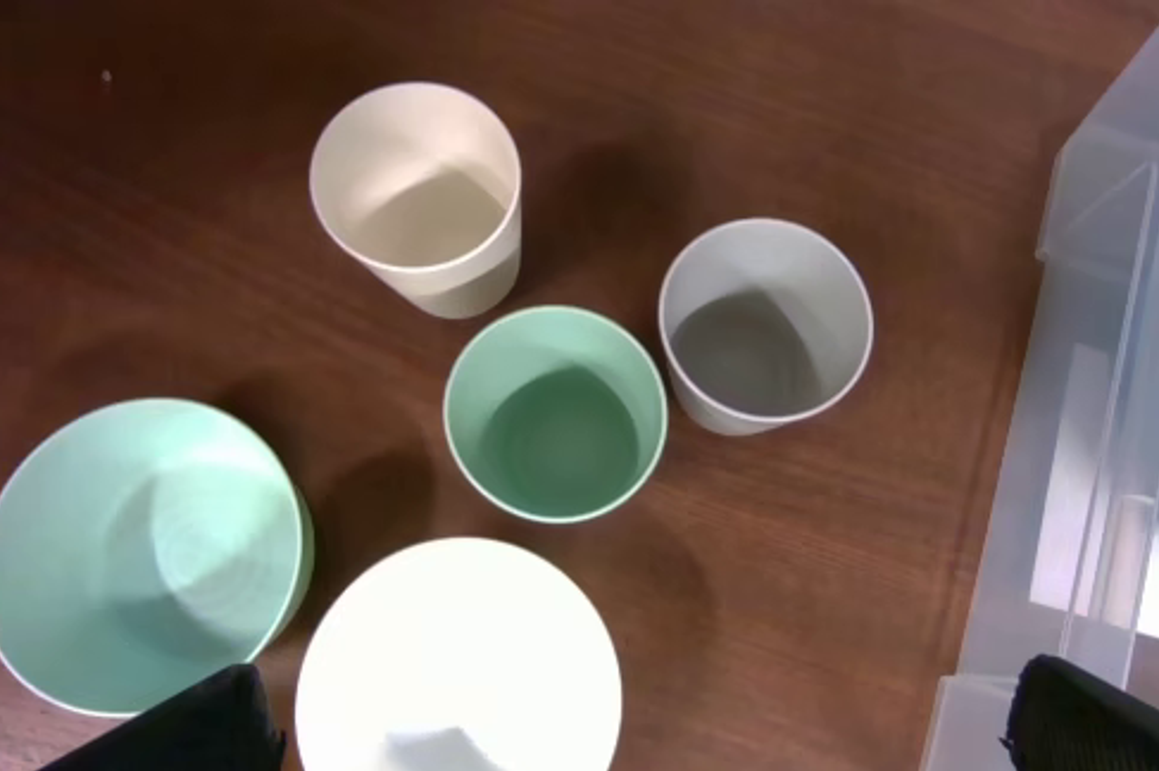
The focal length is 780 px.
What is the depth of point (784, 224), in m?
0.28
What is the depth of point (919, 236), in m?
0.38
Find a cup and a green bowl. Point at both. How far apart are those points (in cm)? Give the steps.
Cup: at (415, 158), depth ≈ 32.5 cm
Green bowl: at (143, 558), depth ≈ 33.4 cm
Offset across the image ≈ 20.9 cm
Depth offset = 33.4 − 32.5 = 0.9 cm
Distance = √(offset across the image² + depth offset²) = √(20.9² + 0.9²) = 20.9 cm
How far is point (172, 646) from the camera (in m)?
0.33
